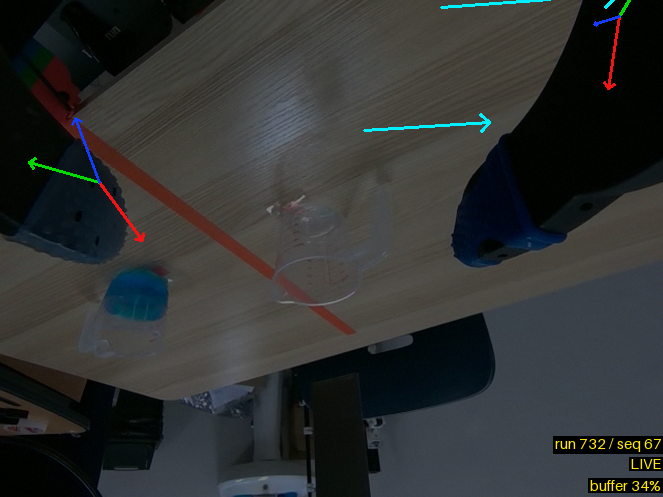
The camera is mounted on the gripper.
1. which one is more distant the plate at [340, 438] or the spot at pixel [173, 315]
the spot at pixel [173, 315]
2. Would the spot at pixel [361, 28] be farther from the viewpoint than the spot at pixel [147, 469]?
no
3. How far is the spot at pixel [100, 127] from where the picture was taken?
0.354 meters
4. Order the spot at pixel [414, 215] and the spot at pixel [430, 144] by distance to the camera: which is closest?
the spot at pixel [430, 144]
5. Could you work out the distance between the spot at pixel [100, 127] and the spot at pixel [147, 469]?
2.586 meters
